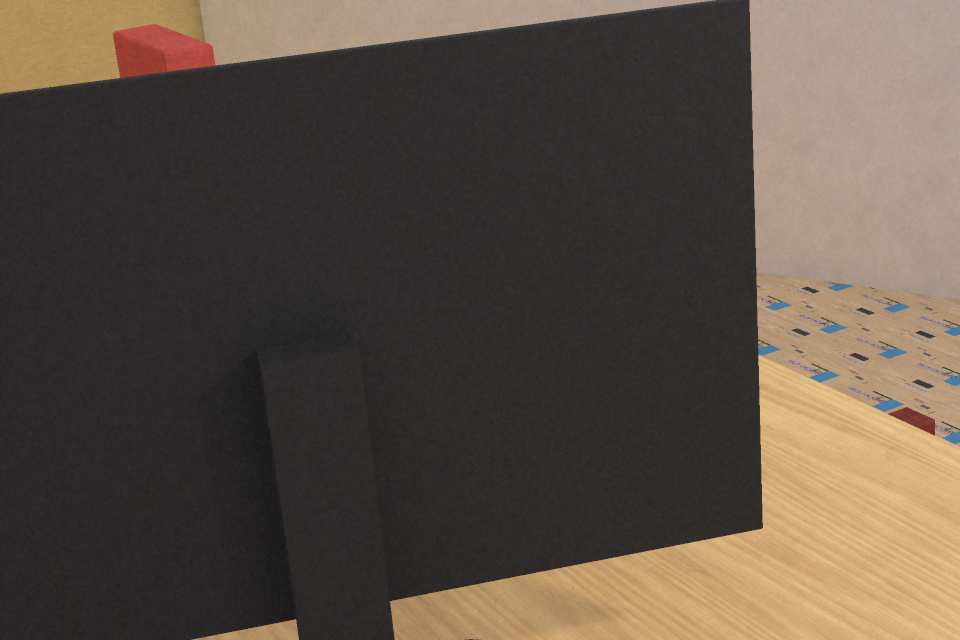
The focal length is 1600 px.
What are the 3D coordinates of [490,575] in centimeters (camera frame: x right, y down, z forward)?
(0.6, 15.8, 98.4)

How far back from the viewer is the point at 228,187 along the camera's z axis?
866 mm

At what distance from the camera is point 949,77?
3779mm

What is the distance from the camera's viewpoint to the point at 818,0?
3.898 m

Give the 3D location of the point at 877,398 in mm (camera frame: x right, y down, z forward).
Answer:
(863, 170, 3464)

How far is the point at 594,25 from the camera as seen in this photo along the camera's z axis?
2.893 ft

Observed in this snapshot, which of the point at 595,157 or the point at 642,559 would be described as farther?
the point at 642,559

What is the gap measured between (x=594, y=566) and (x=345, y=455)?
0.347 m

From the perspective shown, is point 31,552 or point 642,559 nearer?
point 31,552

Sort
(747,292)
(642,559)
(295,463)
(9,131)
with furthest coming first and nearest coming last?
(642,559), (747,292), (295,463), (9,131)

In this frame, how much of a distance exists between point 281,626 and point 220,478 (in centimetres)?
26.5

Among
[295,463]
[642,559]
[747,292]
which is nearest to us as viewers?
[295,463]

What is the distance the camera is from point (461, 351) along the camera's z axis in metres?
0.930

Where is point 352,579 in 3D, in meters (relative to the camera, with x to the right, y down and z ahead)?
(-0.075, 0.152, 0.934)

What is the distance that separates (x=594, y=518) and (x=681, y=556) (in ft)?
0.756

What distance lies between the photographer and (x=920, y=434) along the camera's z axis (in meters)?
1.351

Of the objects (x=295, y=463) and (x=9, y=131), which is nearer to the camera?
(x=9, y=131)

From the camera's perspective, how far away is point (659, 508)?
3.266 ft

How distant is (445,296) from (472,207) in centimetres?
5.4

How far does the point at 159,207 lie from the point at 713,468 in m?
0.378

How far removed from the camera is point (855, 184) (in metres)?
4.011

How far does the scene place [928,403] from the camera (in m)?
3.419

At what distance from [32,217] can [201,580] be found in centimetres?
24.0
